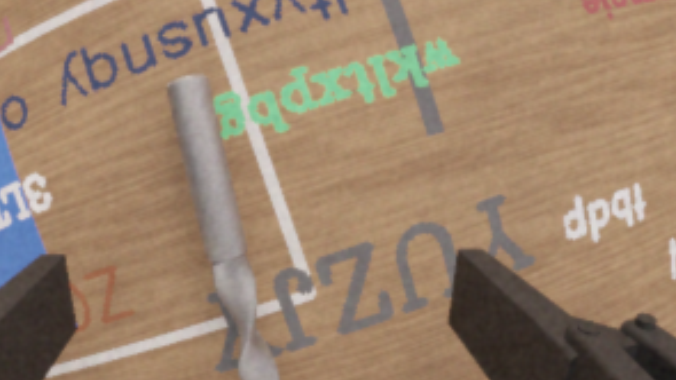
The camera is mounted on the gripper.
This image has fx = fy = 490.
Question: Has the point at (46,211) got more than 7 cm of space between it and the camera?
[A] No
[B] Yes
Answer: B

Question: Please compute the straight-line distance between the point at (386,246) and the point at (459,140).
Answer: 4 cm

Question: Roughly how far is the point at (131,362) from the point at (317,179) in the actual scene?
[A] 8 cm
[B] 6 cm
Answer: A

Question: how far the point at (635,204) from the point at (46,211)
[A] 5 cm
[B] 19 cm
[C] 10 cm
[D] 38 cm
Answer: B

